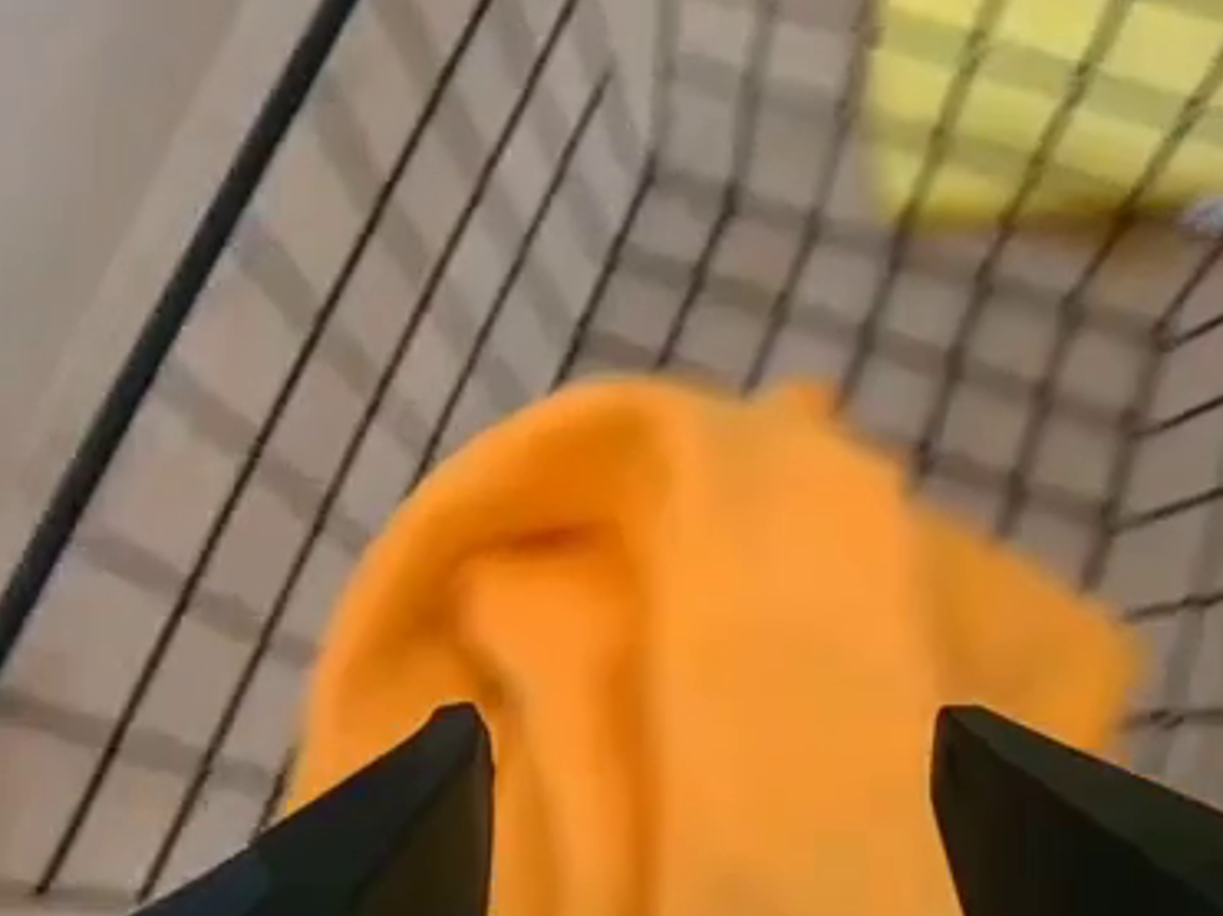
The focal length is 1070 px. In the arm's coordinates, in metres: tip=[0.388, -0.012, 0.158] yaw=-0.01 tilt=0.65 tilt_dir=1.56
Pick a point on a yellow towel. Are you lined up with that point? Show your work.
Yellow towel: pixel (740, 726)
Going straight down, the gripper lands at: (662, 849)
Gap right in the picture ≈ 0.016 m
Gap up in the picture ≈ 0.024 m
Picture right, in the arm's axes = (cos(yaw), sin(yaw)) = (cos(-0.01), sin(-0.01)) = (1.000, -0.010)
Picture up, in the arm's axes = (-sin(yaw), cos(yaw)) = (0.010, 1.000)
Move = gap right × picture right + gap up × picture up = 0.016 × (1.000, -0.010) + 0.024 × (0.010, 1.000) = (0.016, 0.024) m
Target = tip + move = (0.388, -0.012) + (0.016, 0.024) = (0.404, 0.012) m
Length of the move = √(0.016² + 0.024²) = 0.029 m
Lined up (within 0.02 m)? 0.029 ≥ 0.02, so no
